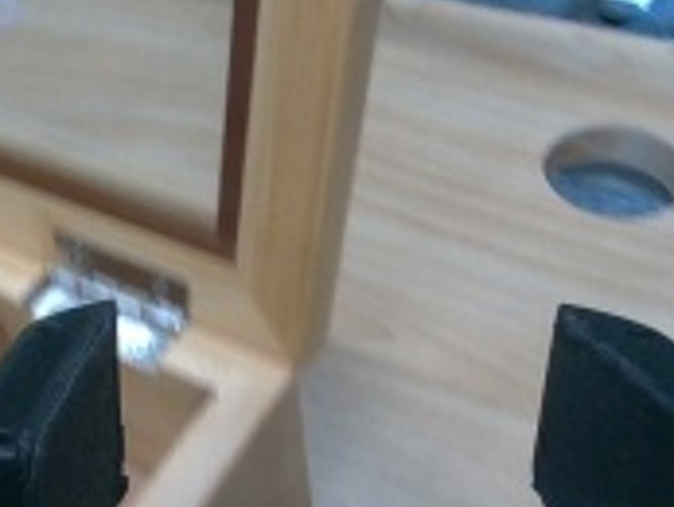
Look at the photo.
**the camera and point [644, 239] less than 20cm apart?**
no

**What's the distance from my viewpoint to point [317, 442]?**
24.4cm

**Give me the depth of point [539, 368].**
26.0cm

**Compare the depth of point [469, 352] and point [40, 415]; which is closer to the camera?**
point [40, 415]

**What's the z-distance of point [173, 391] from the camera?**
18.1cm

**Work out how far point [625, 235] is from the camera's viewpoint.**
29.5cm

